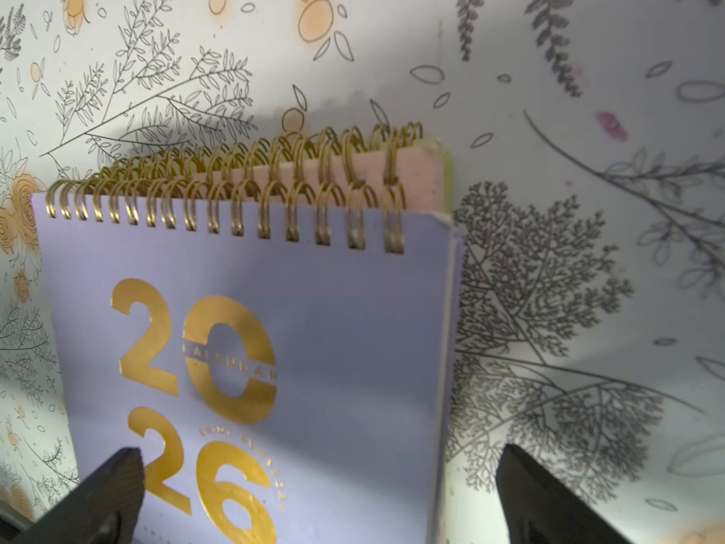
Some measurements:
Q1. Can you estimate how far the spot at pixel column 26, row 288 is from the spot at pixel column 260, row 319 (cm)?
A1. 24 cm

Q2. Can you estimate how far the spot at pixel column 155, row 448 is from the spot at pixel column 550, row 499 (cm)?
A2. 12 cm

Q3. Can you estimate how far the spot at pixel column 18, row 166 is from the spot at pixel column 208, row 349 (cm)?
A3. 21 cm

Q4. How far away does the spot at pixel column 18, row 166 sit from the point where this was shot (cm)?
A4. 19 cm

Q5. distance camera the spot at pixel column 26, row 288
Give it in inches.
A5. 9 in

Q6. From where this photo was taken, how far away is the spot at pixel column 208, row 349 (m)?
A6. 0.10 m

